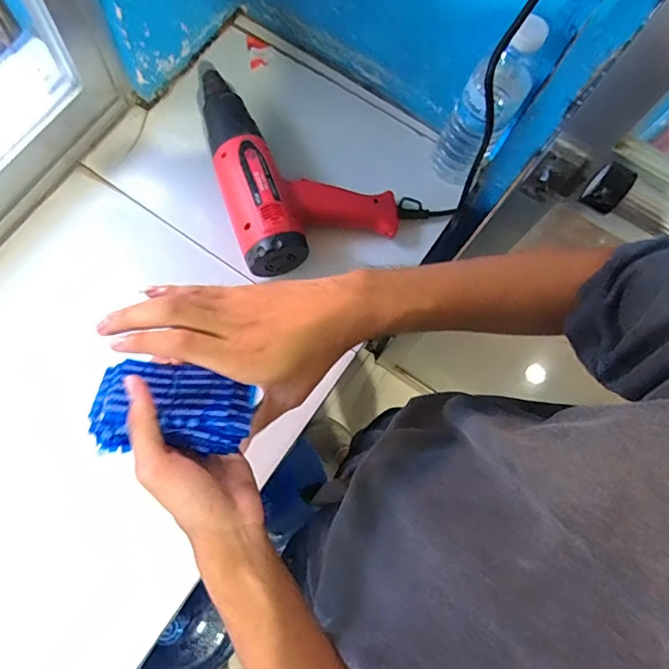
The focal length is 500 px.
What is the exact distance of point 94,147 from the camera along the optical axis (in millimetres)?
604

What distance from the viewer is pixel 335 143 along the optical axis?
26.13 inches

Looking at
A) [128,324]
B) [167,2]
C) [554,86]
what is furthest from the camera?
[167,2]

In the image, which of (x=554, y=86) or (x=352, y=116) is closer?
(x=554, y=86)

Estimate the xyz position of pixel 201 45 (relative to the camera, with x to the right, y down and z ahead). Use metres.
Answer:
(-0.176, -0.378, 0.648)

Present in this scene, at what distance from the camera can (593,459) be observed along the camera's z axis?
24.8 centimetres

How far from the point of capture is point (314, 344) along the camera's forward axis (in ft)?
1.113

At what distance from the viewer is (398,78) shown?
2.092ft

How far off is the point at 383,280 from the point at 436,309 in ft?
0.141

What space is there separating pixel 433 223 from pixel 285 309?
339 millimetres

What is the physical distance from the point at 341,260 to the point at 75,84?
360mm

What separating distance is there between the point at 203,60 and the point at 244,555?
62.0 centimetres

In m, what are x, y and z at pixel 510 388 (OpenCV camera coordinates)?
(0.455, 0.143, 1.350)

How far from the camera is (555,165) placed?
1.688ft

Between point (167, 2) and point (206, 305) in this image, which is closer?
point (206, 305)

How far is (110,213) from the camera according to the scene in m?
0.588

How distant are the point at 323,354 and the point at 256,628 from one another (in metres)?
0.179

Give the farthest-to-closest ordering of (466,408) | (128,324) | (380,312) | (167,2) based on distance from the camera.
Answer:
(167,2) > (466,408) > (380,312) > (128,324)

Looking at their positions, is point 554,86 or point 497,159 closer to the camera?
point 554,86

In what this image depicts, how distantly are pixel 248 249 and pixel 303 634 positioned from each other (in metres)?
0.371

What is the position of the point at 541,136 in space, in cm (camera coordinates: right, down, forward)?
(22.0, -21.2, 56.0)

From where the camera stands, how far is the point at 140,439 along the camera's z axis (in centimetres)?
29.6

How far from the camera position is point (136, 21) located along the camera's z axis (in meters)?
0.540
